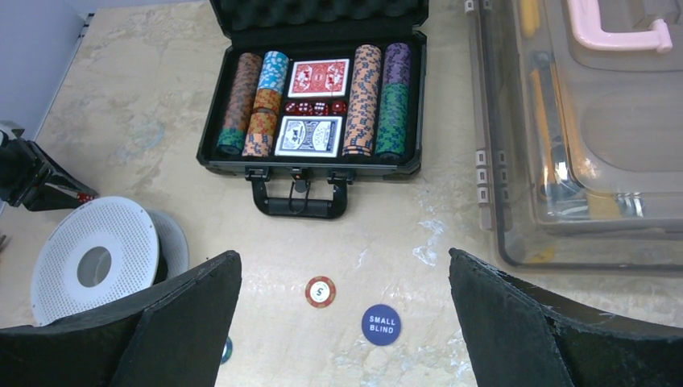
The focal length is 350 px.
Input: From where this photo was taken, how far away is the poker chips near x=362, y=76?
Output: Roughly 49.4 centimeters
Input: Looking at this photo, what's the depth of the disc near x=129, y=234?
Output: Roughly 47.1 centimeters
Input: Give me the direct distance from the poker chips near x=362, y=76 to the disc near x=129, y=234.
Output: Roughly 38.7 centimeters
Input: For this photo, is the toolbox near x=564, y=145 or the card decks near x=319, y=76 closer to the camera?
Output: The toolbox
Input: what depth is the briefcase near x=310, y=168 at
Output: Roughly 46.8 centimeters
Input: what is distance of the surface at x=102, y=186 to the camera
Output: Roughly 59.5 centimeters
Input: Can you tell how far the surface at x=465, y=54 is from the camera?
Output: Roughly 52.1 centimeters
